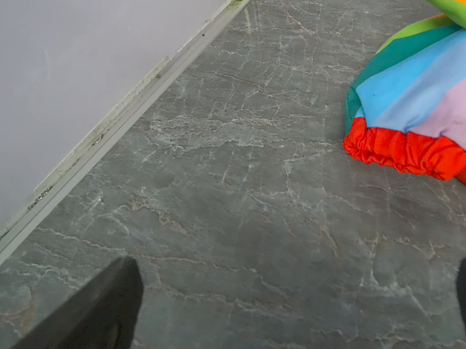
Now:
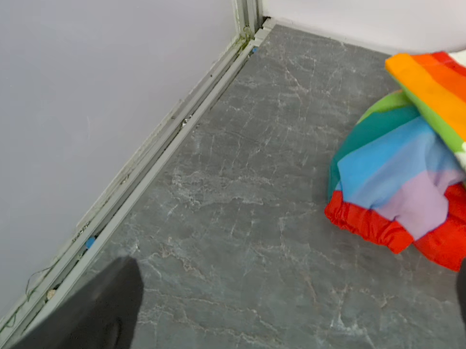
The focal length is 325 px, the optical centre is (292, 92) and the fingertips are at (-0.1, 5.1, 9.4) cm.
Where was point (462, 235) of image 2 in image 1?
out of view
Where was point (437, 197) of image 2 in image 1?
out of view
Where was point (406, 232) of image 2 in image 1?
[458, 149]
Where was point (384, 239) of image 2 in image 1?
[428, 161]
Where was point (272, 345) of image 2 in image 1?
[278, 313]
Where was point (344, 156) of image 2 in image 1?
[364, 80]
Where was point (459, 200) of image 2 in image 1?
out of view
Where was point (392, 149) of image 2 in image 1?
[426, 61]
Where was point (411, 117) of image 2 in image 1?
[446, 34]
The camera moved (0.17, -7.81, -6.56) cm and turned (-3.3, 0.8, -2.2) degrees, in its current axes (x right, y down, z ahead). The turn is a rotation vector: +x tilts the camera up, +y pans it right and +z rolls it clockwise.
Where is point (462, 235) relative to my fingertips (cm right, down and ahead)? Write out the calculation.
In image 1: out of view, so can't triangulate
Estimated depth: about 25.2 cm
Right of the camera: about 13.2 cm
Down from the camera: about 10.4 cm
Offset = (right, down, depth) - fingertips = (13.2, 10.4, 25.2) - (-0.1, 5.1, 9.4) = (13.3, 5.3, 15.8) cm
Between the fingers? no
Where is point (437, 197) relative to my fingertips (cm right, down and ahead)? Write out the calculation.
In image 1: out of view, so can't triangulate
Estimated depth: about 26.1 cm
Right of the camera: about 11.7 cm
Down from the camera: about 7.9 cm
Offset = (right, down, depth) - fingertips = (11.7, 7.9, 26.1) - (-0.1, 5.1, 9.4) = (11.8, 2.8, 16.7) cm
Between the fingers? no
